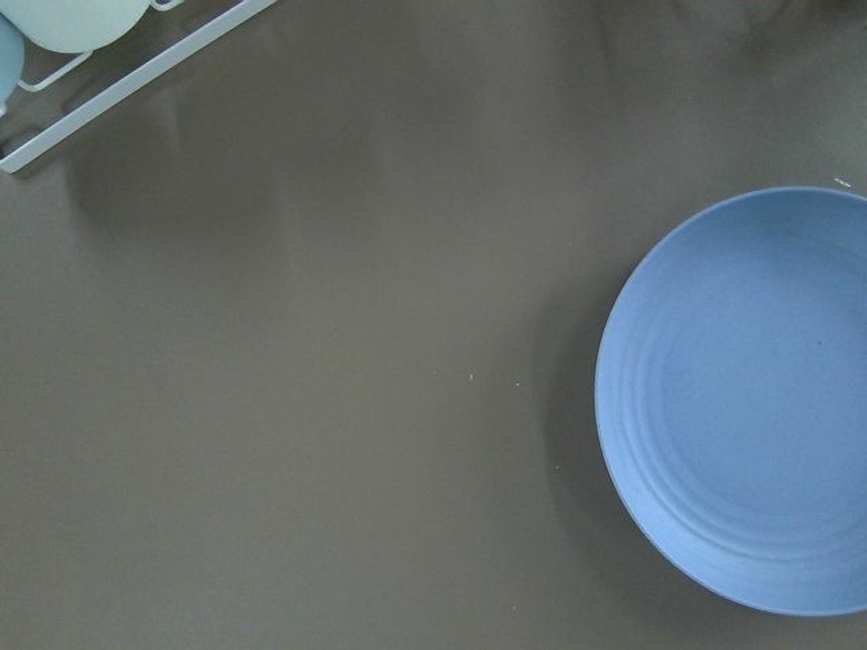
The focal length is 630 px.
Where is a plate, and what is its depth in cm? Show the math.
Position in the image: (733, 362)
Endpoints: (731, 199), (731, 599)
Size in pixels = 599 - 199 = 400 px
Real size ≈ 21.1 cm
Distance = focal length × real size / size in pixels = 630 × 21.1 / 400 = 33.2 cm
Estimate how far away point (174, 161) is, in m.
0.371
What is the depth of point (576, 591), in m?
0.355
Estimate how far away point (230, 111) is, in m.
0.372
